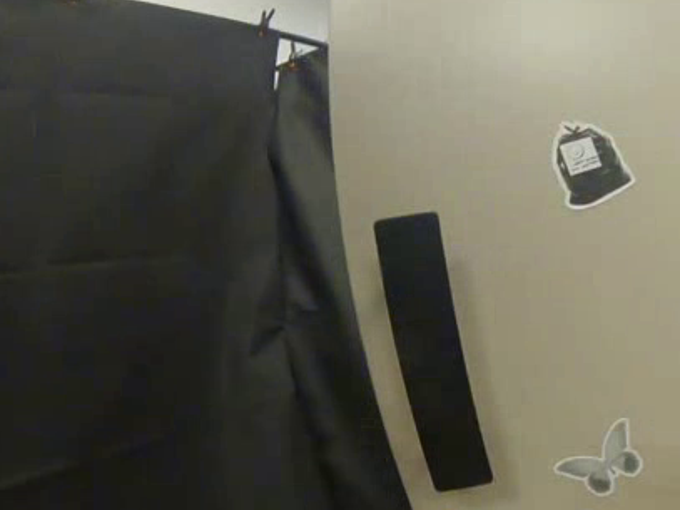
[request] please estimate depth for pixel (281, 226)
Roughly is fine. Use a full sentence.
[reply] From where the picture was taken, pixel (281, 226) is about 1240 mm away.
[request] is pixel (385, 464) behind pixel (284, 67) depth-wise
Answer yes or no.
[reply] No
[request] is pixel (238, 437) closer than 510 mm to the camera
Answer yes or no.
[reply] No
